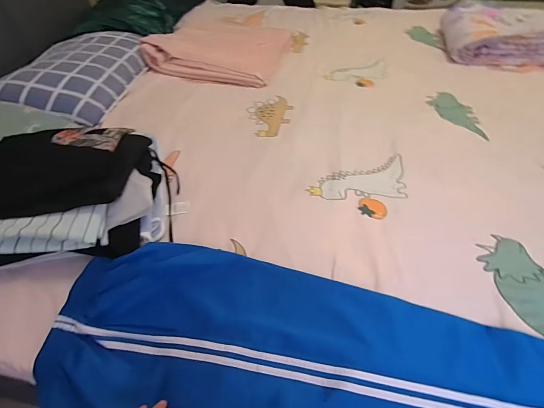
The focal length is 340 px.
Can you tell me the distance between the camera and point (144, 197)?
0.656 m

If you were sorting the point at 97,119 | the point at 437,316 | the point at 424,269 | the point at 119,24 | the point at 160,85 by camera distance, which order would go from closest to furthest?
the point at 437,316
the point at 424,269
the point at 97,119
the point at 160,85
the point at 119,24

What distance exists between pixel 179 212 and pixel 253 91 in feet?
1.985

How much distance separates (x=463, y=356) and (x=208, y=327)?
39.2cm

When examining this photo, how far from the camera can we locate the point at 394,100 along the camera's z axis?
44.61 inches

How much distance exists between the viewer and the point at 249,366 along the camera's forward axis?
528 millimetres

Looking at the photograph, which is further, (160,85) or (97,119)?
(160,85)

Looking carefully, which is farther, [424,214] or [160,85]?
[160,85]

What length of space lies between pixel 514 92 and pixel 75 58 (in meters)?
1.491

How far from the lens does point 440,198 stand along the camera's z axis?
0.791 meters

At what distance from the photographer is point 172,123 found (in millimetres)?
1012

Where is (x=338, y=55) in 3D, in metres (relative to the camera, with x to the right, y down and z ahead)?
(0.274, -0.626, 1.451)

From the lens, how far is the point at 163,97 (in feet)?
3.656

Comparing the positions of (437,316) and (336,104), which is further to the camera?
(336,104)

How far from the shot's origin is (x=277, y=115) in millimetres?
1038

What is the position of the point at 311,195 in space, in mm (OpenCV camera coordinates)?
(88, -19, 776)

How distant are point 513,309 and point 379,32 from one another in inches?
56.90

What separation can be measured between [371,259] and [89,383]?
52.3cm

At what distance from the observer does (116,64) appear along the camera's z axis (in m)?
1.104

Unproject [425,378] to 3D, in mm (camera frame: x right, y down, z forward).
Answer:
(226, 259, 521)

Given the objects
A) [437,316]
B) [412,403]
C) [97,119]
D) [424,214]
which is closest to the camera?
[412,403]

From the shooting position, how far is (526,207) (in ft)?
2.597

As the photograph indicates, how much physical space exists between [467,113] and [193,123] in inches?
33.15
